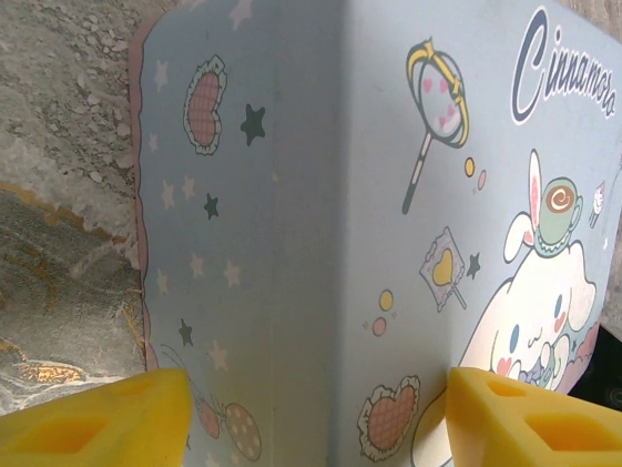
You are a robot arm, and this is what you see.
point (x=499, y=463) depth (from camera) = 2.7 inches.
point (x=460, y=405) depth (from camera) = 3.3 inches.
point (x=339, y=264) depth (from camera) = 2.4 inches.
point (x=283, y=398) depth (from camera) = 2.9 inches.
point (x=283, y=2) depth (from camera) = 2.4 inches.
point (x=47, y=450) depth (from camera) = 2.7 inches.
